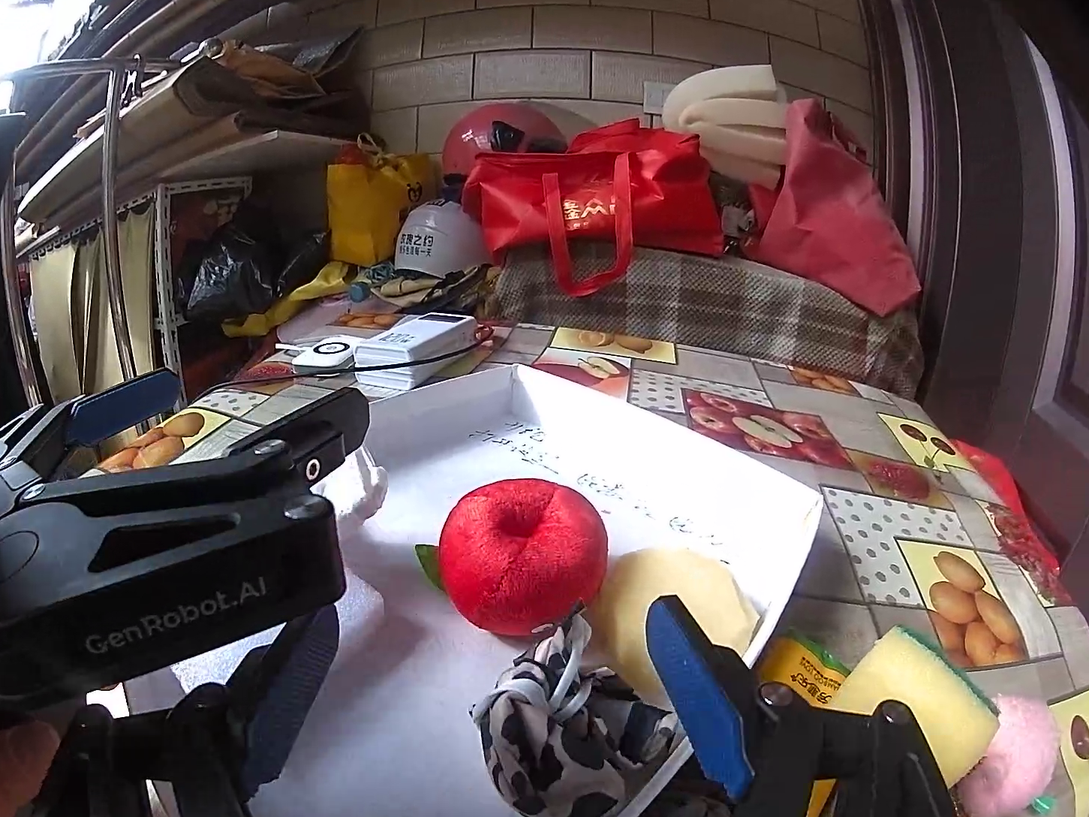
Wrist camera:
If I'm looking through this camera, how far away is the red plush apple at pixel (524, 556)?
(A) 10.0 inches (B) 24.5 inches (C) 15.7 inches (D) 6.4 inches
(D)
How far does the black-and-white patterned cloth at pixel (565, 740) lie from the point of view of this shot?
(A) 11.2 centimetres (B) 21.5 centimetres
(A)
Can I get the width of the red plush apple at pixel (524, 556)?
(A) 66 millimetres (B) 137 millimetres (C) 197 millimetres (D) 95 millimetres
(A)
